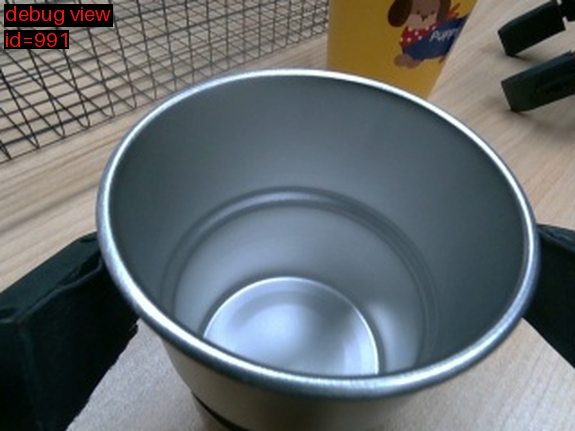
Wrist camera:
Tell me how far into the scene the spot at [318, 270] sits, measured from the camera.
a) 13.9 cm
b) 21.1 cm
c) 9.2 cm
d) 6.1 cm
a
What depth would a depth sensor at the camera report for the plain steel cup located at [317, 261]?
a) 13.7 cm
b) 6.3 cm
a
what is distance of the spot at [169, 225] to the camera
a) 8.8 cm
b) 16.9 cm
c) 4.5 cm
a
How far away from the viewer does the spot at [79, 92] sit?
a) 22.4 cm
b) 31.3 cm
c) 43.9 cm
a
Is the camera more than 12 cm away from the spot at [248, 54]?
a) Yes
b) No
a
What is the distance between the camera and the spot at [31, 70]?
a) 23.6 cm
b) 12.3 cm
a
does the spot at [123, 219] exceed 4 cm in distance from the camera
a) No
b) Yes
b
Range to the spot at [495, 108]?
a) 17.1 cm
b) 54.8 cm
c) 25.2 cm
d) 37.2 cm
c
